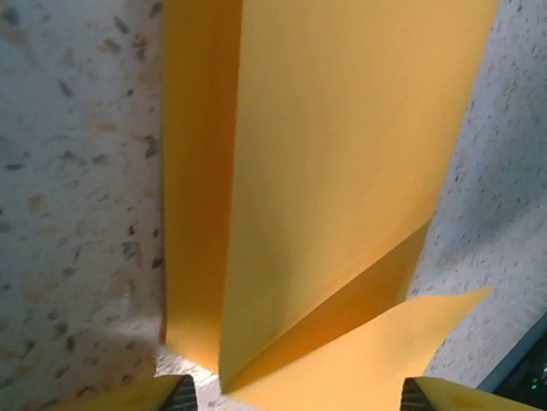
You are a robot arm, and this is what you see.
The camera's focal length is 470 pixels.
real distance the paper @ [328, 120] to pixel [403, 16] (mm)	32
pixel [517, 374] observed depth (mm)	384
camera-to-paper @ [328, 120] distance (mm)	100
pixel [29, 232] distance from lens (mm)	67
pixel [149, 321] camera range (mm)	88
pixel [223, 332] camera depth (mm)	93
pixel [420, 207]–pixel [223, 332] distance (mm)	82
